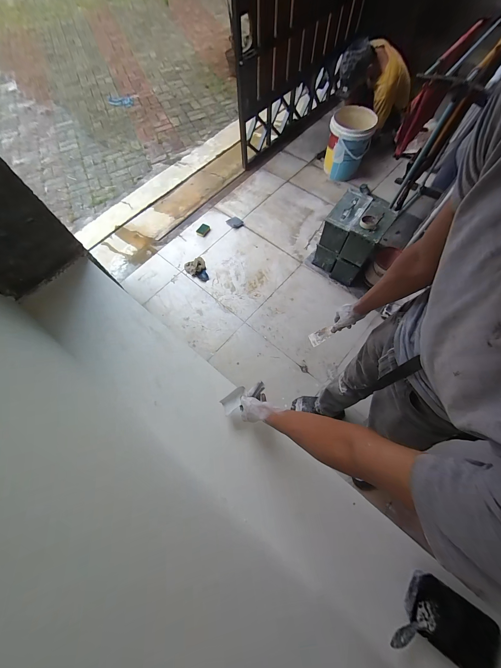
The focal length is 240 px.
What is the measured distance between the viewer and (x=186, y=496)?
67.6 centimetres

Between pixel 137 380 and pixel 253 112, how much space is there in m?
2.286

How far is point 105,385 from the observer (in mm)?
780

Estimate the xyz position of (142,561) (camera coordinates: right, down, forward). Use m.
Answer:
(-0.248, 0.522, 0.547)

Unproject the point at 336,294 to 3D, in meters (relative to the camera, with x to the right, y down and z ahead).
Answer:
(0.584, -0.269, 1.621)

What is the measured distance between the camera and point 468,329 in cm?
23.7

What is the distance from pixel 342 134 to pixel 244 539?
99.61 inches

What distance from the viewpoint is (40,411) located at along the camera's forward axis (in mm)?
665

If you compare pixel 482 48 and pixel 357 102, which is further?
pixel 357 102

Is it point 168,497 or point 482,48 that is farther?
point 482,48

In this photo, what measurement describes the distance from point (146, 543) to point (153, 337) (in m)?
0.615

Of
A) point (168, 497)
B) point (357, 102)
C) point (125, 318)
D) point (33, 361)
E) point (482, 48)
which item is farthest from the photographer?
point (357, 102)

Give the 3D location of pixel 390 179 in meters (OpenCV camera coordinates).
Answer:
(1.266, -1.390, 2.149)

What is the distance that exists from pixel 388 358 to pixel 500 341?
1.323ft

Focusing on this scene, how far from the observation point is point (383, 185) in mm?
2154

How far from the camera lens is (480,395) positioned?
0.706ft

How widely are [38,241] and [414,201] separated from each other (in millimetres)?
2545

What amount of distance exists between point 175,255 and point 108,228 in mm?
968

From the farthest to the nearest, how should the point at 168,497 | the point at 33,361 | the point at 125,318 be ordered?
the point at 125,318
the point at 33,361
the point at 168,497

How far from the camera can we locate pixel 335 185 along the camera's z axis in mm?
2154

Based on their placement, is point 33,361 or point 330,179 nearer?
point 33,361

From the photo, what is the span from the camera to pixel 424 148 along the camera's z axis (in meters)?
1.296

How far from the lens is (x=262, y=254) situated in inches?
70.60
